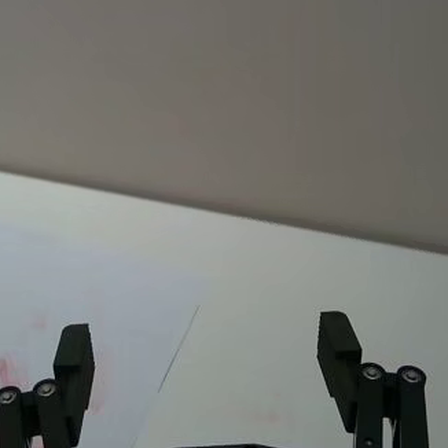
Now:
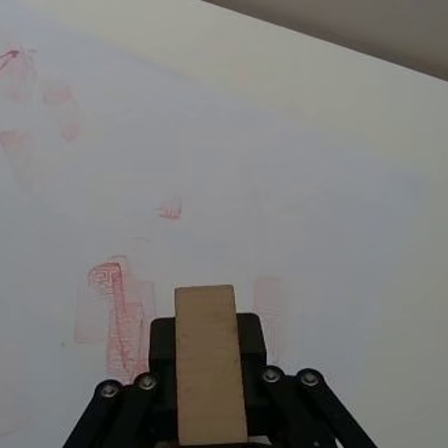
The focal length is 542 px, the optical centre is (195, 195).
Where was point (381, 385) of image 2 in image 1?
[170, 406]
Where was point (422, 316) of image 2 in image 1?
[198, 363]
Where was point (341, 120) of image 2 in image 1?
[153, 253]
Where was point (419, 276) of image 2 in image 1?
[197, 340]
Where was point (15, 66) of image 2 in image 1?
out of view
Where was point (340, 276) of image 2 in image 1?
[147, 347]
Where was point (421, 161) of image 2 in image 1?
[203, 272]
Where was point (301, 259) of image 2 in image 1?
[122, 340]
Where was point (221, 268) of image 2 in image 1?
hidden
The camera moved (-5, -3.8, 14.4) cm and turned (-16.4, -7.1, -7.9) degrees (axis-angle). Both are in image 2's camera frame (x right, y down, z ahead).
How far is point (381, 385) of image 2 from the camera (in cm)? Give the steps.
Same point in image 1: (170, 406)
Lens distortion: small
Without the rotation = (170, 406) rotated by (16.4, 7.1, 7.9) degrees = (220, 241)
Shift in x = 220 − 381 = -161 px
Pixels from centre = 220 − 195 = 25 px
Depth = (focal length × move right − pixels from centre × move ahead) ÷ shift = (542 × (-5) − 25 × 14.4) ÷ (-161) = (-2710 − 360) ÷ (-161) = -3070 ÷ (-161) = 19.1 cm
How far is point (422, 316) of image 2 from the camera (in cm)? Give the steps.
Same point in image 1: (198, 363)
Lens distortion: small
Without the rotation = (198, 363) rotated by (16.4, 7.1, 7.9) degrees = (252, 207)
Shift in x = 252 − 422 = -170 px
Pixels from centre = 252 − 195 = 57 px
Depth = (focal length × move right − pixels from centre × move ahead) ÷ shift = (542 × (-5) − 57 × 14.4) ÷ (-170) = (-2710 − 820.8) ÷ (-170) = -3530.8 ÷ (-170) = 20.8 cm
